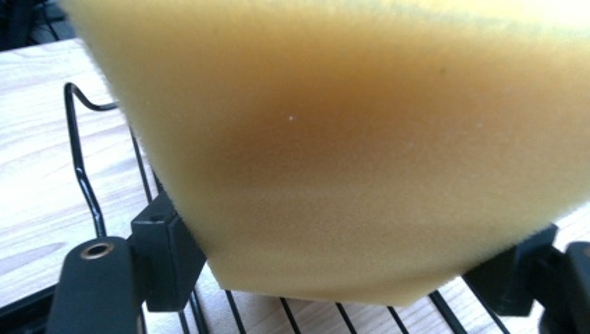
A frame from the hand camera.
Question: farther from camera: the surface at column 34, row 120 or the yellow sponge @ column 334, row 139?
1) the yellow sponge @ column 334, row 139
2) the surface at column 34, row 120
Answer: 2

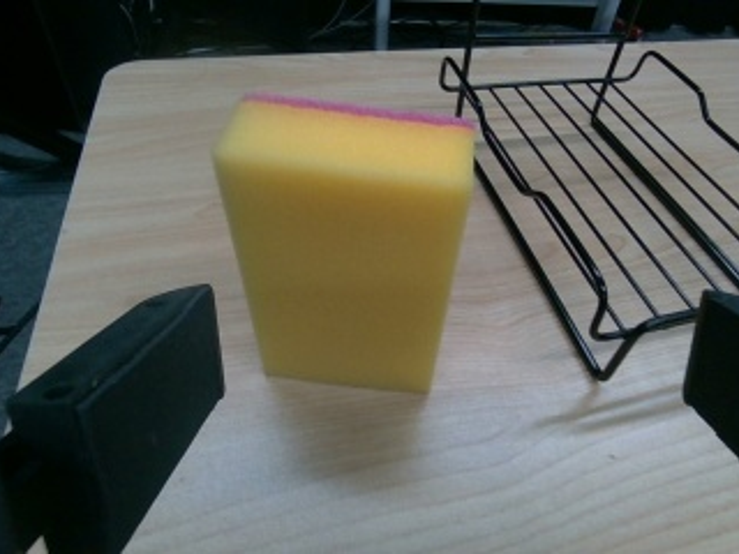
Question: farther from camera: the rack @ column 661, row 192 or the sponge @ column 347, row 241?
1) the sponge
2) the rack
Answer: 2

